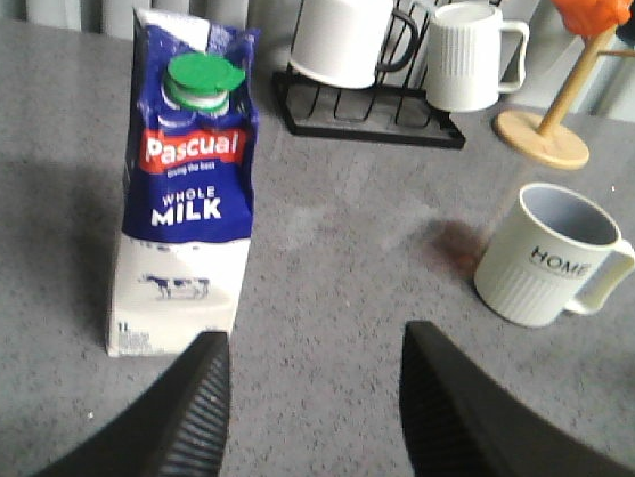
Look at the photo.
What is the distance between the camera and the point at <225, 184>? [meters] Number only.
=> 0.29
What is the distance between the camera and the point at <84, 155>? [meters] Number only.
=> 0.50
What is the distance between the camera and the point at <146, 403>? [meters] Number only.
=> 0.09
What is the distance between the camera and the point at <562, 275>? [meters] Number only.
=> 0.43
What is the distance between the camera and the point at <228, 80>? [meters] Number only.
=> 0.26
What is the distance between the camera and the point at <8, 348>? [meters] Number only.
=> 0.34
